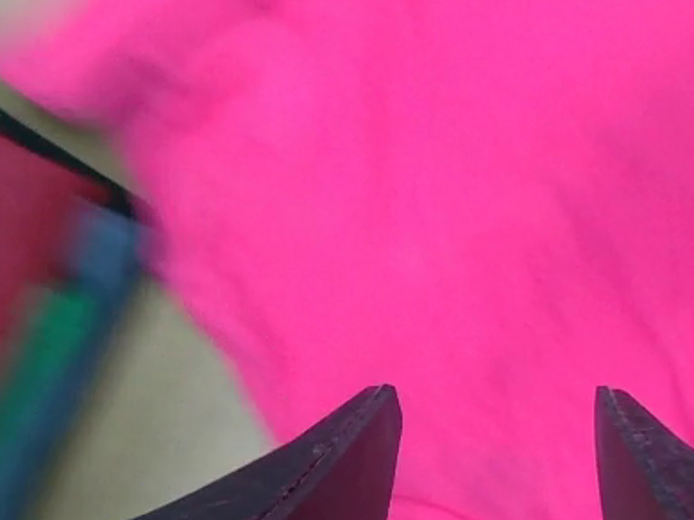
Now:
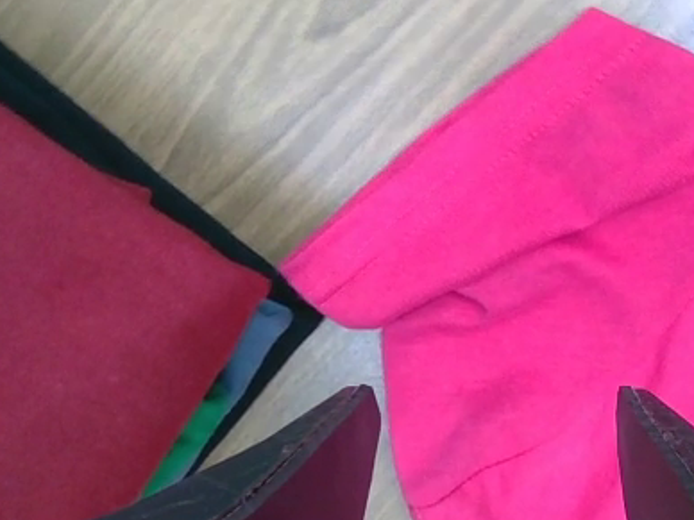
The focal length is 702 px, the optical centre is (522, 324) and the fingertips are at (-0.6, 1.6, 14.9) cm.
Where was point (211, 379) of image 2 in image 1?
[42, 267]
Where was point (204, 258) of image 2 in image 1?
[26, 160]
